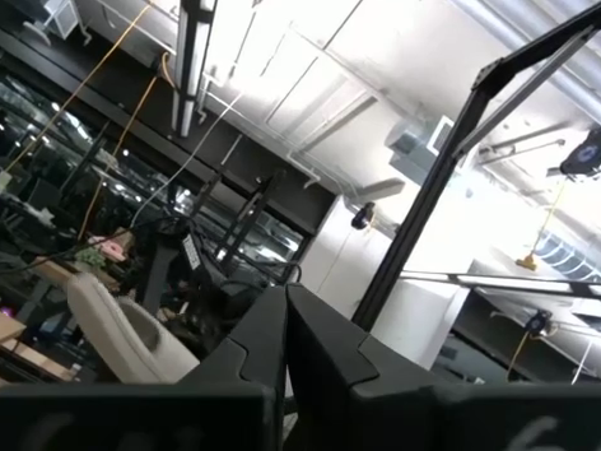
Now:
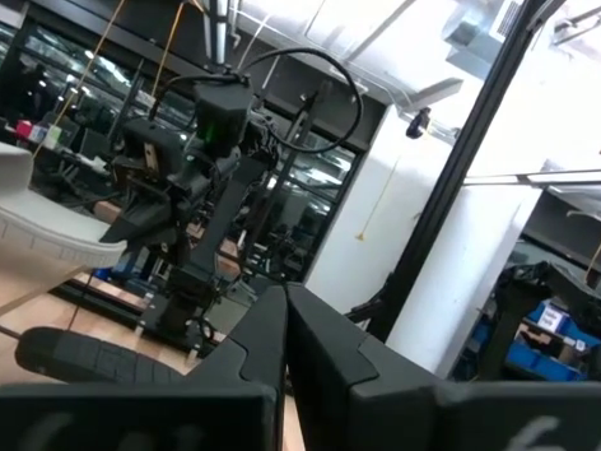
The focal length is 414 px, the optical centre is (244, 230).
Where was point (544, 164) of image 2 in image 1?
[471, 266]
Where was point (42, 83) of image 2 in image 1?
[1, 126]
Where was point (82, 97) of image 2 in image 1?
[40, 146]
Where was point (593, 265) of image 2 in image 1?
[513, 365]
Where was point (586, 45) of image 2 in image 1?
[504, 167]
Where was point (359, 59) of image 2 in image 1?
[314, 150]
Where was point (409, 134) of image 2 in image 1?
[354, 224]
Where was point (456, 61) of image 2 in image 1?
[398, 166]
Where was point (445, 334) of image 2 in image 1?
hidden
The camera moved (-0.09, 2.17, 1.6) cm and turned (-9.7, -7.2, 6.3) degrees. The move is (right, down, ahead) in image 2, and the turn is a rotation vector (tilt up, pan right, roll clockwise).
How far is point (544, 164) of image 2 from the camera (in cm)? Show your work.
Match in image 1: (471, 266)
Lens distortion: small
Corrected for the turn = (471, 266) rotated by (9.7, 7.2, -6.3) degrees = (544, 165)
Parallax in y = 165 - 164 = 1 px, too small to triangulate
Depth ≈ 345.4 cm
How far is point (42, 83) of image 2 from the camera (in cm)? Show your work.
Match in image 1: (1, 126)
Lens distortion: small
Corrected for the turn = (1, 126) rotated by (9.7, 7.2, -6.3) degrees = (43, 82)
Parallax in x = 43 - 42 = 1 px, too small to triangulate
Depth ≈ 460.0 cm
